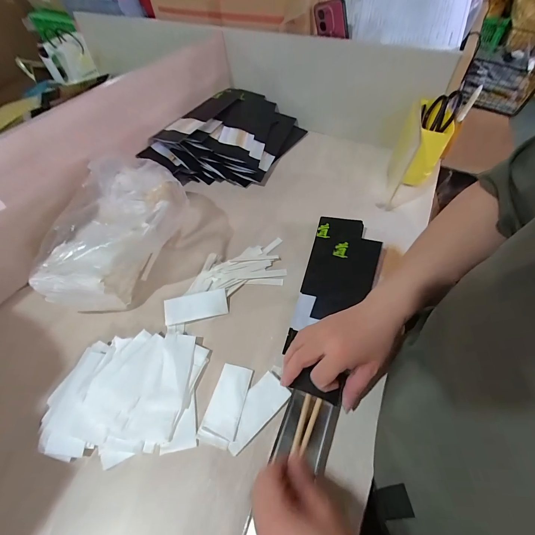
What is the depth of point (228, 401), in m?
0.358
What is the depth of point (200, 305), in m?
0.441
